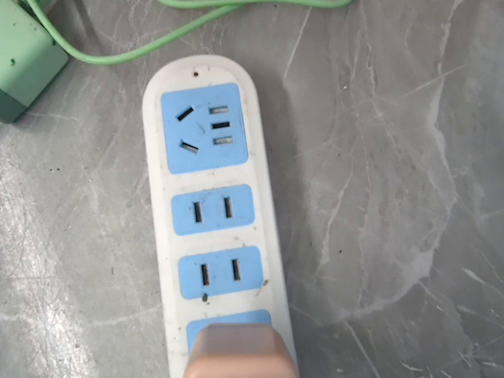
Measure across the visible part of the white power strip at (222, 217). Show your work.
Real size ≈ 5.0 cm
Edge pixels: (154, 227), (273, 210)
Size in pixels = √((273 − 154)² + (227 − 210)²) = 120 px
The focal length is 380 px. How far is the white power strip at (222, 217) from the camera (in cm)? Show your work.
Distance = focal length × real size ÷ size in pixels = 380 × 5.0 ÷ 120 = 15.8 cm
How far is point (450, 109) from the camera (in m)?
0.195
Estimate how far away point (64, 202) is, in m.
0.190
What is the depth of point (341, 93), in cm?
19.6
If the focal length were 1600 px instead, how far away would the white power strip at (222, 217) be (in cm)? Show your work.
Distance = focal length × real size ÷ size in pixels = 1600 × 5.0 ÷ 120 = 66.7 cm
